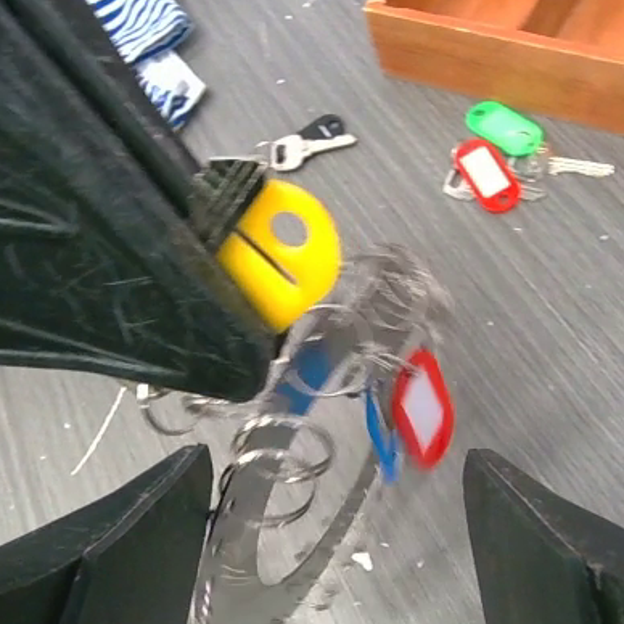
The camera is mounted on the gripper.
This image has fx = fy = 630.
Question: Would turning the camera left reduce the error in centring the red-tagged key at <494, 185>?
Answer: no

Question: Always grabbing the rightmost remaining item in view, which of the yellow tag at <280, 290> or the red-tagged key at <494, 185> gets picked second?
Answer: the yellow tag

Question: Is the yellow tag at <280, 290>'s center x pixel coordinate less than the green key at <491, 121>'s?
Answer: yes

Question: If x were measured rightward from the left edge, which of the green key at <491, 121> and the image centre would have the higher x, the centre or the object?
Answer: the object

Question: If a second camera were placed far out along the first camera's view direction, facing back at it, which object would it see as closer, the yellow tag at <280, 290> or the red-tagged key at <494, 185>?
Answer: the red-tagged key

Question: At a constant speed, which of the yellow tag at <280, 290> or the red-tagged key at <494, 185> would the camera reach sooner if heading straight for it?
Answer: the yellow tag

